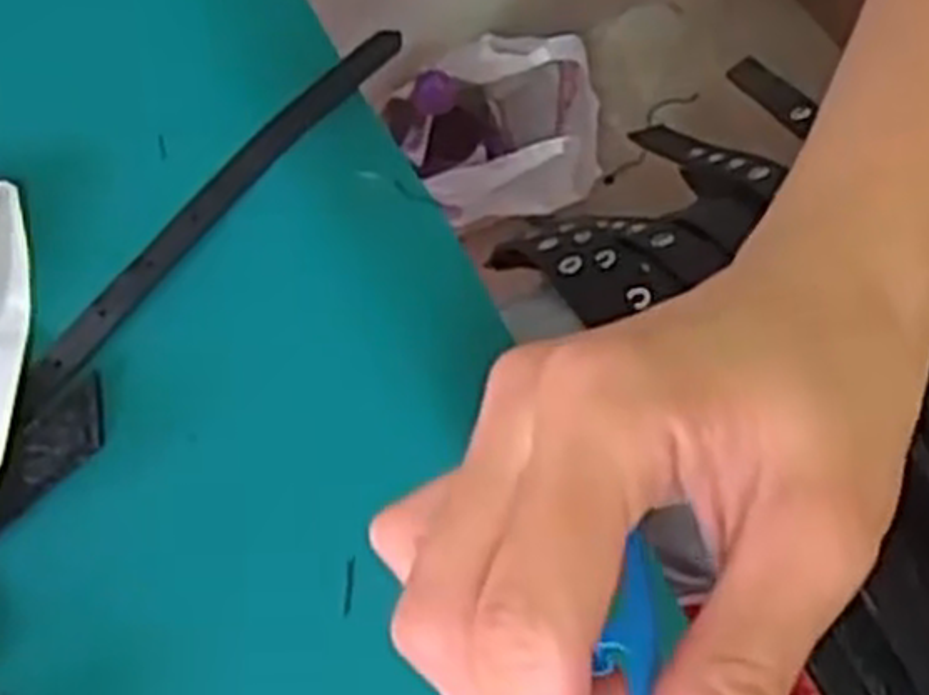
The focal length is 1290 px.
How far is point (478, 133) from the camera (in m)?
0.964
